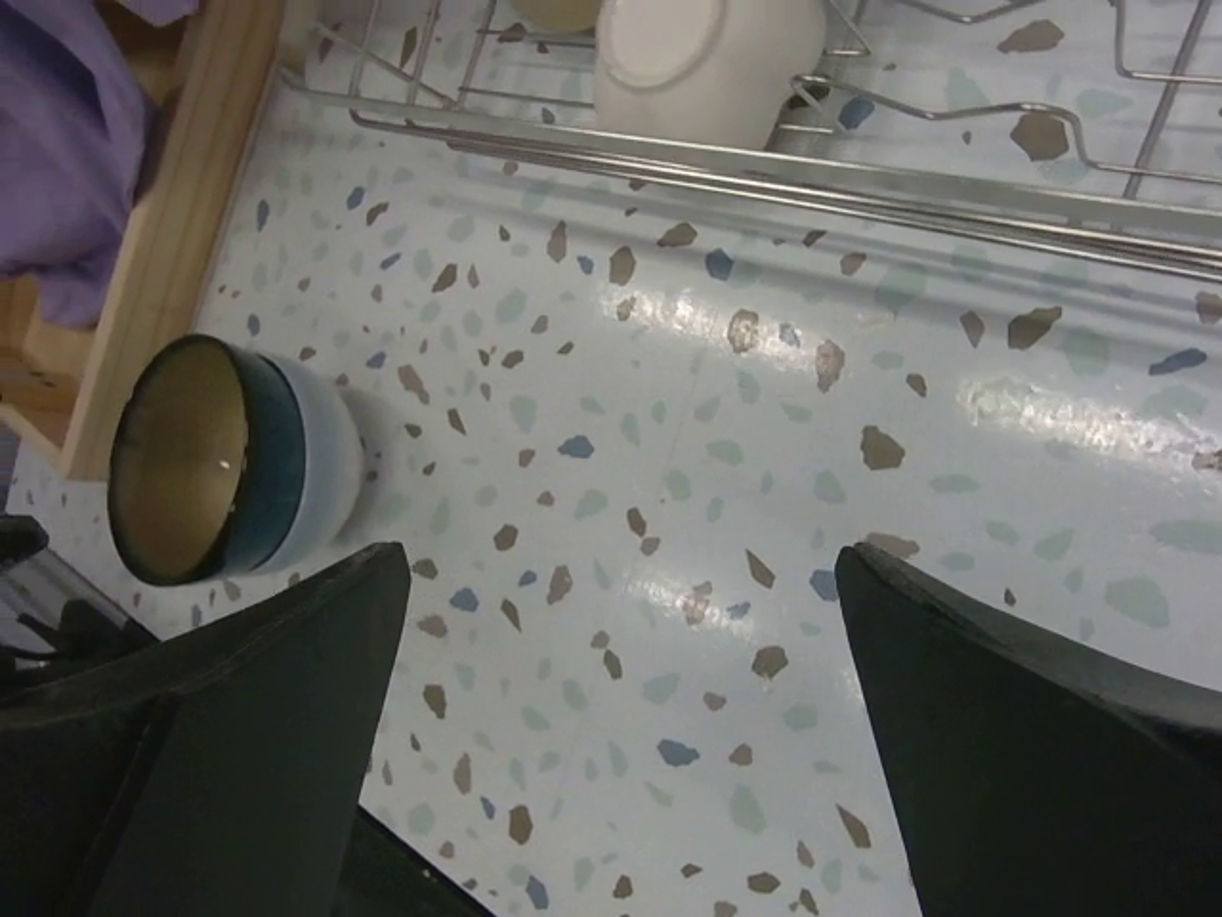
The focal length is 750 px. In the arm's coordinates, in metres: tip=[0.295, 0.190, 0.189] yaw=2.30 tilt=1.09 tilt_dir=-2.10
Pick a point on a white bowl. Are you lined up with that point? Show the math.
White bowl: pixel (697, 71)
Going straight down, the gripper lands at: (842, 562)
Error right in the picture ≈ -0.026 m
Error up in the picture ≈ 0.175 m
Picture right, in the arm's axes = (cos(yaw), sin(yaw)) = (cos(2.30), sin(2.30)) = (-0.666, 0.746)
Picture up, in the arm's axes = (-sin(yaw), cos(yaw)) = (-0.746, -0.666)
Move = error right * picture right + error up * picture up = -0.026 * (-0.666, 0.746) + 0.175 * (-0.746, -0.666) = (-0.113, -0.136) m
Goal = tip + move = (0.295, 0.190) + (-0.113, -0.136) = (0.182, 0.054) m
Length of the move = sqrt((-0.113)^2 + (-0.136)^2) = 0.177 m
Lined up (within 0.02 m)? 0.177 >= 0.02, so no
